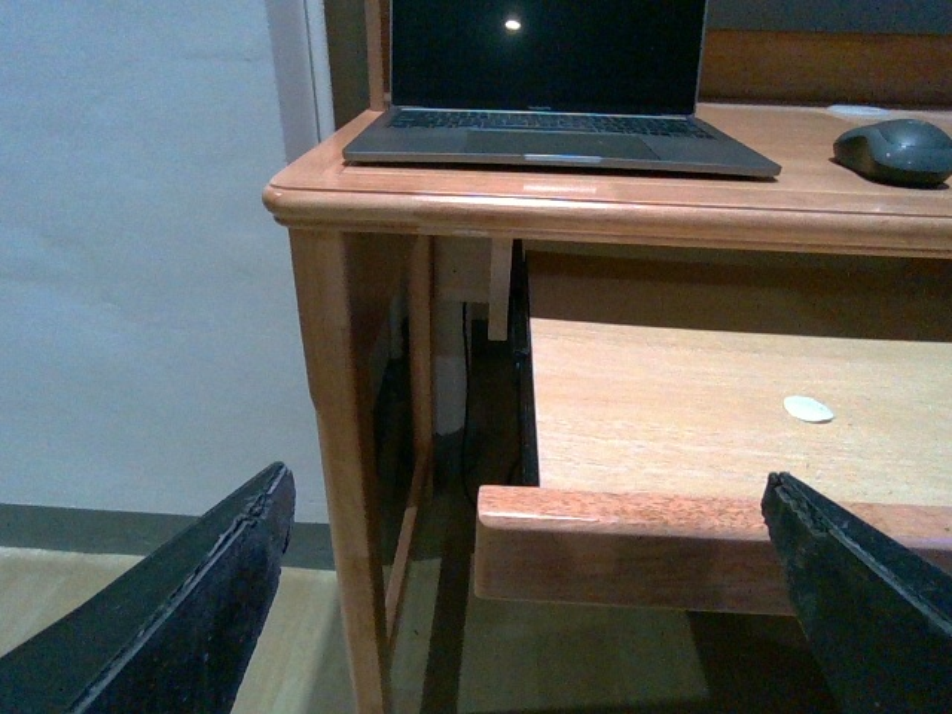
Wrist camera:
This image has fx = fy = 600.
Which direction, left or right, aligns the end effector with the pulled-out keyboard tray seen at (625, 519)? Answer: Right
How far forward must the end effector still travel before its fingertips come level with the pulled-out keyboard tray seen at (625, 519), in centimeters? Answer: 8.2 cm
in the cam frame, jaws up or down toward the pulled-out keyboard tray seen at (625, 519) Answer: Down
